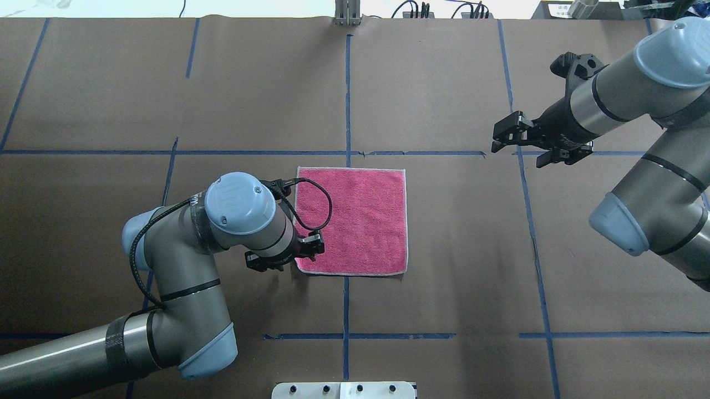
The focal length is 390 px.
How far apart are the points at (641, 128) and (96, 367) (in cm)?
115.8
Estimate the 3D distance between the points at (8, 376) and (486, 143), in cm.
90.8
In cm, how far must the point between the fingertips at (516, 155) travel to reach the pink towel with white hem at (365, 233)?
33.5
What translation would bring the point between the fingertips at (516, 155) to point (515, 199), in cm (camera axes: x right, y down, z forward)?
6.2, 8.1, 15.4
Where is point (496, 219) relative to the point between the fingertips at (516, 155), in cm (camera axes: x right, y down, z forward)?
1.5, 12.4, 14.2
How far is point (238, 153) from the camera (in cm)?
89.7
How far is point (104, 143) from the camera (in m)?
0.896
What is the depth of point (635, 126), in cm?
92.9
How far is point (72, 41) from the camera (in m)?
1.004
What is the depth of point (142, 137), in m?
0.903
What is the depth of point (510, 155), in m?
0.898
